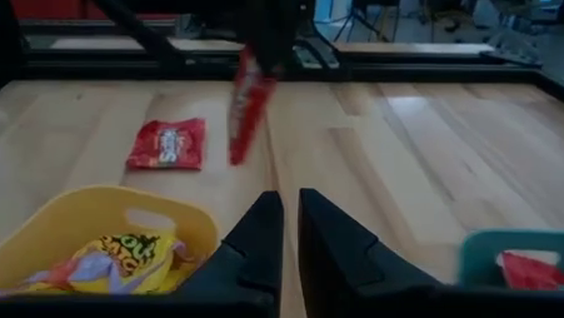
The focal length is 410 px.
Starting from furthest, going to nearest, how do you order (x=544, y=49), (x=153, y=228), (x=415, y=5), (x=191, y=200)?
(x=415, y=5)
(x=544, y=49)
(x=191, y=200)
(x=153, y=228)

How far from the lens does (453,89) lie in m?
0.568

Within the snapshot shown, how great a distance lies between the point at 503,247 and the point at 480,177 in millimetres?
165

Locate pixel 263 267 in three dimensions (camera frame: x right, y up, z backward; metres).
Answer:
(-0.003, -0.017, -0.066)

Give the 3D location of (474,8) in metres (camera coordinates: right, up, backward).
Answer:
(1.700, 1.345, -3.716)

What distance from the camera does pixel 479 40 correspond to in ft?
11.394

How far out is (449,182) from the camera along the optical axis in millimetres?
379

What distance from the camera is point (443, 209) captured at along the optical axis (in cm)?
34.5

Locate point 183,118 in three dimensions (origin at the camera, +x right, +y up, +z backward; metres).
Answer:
(-0.112, 0.046, -0.446)

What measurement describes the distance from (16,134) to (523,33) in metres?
4.163

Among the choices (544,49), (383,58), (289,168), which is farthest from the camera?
(544,49)

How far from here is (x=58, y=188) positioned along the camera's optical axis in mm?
325

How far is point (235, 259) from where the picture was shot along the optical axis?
0.068 meters

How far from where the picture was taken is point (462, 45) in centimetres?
70.6

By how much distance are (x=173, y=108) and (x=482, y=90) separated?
0.410 m

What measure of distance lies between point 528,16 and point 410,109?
3.617 metres

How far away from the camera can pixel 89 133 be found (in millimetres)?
403

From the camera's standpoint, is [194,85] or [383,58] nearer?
[194,85]

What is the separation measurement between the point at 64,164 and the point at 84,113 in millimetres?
104

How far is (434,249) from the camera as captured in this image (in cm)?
30.5

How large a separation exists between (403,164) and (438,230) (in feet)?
0.300

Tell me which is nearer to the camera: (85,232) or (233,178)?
(85,232)

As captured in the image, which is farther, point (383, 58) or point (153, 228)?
point (383, 58)
